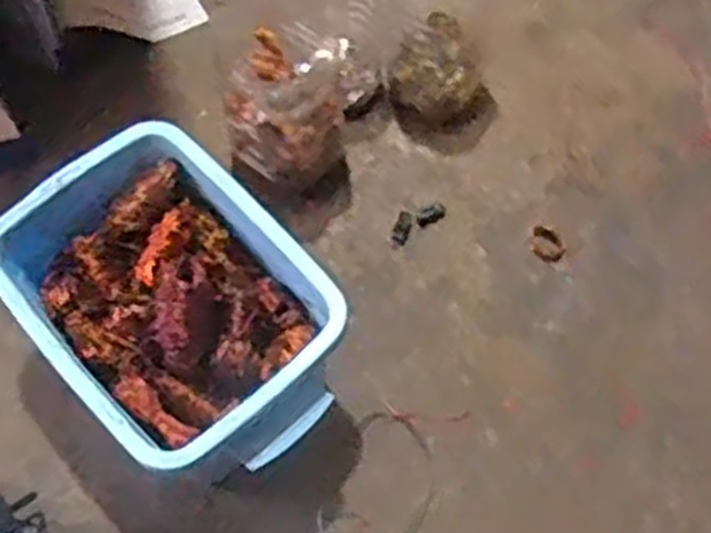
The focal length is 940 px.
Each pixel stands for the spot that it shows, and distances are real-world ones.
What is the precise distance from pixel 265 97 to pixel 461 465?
36.6 cm

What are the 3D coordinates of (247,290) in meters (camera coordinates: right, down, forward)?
(-0.088, 0.019, 0.767)

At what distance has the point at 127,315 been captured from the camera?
771 millimetres

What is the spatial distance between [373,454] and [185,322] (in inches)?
8.25

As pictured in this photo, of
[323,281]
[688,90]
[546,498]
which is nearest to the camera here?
[323,281]

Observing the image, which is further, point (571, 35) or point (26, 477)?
point (571, 35)

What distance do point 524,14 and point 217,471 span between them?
0.578m

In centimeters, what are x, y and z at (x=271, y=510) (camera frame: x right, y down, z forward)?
(-7.2, 21.1, 80.9)

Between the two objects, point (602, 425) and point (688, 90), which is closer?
point (602, 425)

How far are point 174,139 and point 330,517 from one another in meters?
0.345

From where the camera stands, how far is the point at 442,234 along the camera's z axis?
0.909 m

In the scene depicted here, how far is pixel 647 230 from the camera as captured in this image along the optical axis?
89.5 centimetres

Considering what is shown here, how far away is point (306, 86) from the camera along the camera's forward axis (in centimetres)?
83.6

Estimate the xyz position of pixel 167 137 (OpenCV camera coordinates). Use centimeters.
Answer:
(-15.3, -10.5, 77.1)

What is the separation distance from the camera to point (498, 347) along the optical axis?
85.4 centimetres

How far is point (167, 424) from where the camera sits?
0.734 m

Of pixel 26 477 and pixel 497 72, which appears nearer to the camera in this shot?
pixel 26 477

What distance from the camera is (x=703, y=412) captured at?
0.804 m

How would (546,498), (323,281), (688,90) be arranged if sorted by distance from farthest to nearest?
(688,90)
(546,498)
(323,281)

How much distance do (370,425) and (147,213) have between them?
0.268m

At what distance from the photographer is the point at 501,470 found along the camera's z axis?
32.06 inches

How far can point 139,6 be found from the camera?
1002 millimetres

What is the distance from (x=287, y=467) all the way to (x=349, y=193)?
0.279 meters
